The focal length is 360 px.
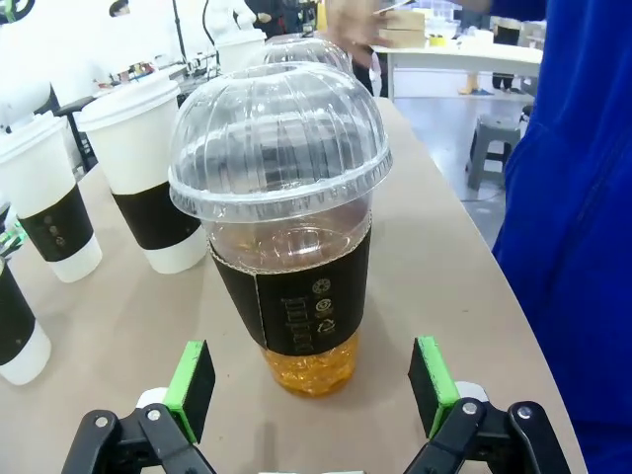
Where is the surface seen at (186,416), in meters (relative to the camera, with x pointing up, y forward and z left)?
(-0.052, 0.097, 0.040)

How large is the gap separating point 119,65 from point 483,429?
248.0 centimetres

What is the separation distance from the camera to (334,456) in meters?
0.176

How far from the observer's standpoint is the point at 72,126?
2429 mm

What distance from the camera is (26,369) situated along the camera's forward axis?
0.214m

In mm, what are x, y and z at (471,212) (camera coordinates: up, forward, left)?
(188, 1850, -855)

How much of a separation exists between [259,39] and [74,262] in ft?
1.441

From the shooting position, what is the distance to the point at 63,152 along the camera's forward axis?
0.275 m

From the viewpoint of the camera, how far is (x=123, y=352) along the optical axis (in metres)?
0.245

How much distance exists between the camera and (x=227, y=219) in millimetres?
112

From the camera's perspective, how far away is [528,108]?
80.64 inches

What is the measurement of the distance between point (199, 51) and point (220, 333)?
262.1 centimetres

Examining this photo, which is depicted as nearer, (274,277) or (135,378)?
(274,277)

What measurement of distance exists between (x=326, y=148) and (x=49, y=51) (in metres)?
3.543

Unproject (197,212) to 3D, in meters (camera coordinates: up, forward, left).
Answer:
(0.011, 0.115, 0.040)

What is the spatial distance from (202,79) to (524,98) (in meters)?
3.813

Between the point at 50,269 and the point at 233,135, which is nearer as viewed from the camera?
the point at 233,135

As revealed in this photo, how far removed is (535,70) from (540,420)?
79.69 inches

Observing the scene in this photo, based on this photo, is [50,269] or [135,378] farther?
[50,269]

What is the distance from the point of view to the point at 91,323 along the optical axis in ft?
0.893

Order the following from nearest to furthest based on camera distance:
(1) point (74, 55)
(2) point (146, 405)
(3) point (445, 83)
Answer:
(2) point (146, 405)
(1) point (74, 55)
(3) point (445, 83)

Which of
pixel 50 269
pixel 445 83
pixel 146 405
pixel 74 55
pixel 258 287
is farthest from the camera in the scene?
pixel 445 83

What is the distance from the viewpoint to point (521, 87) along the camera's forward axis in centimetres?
401.6
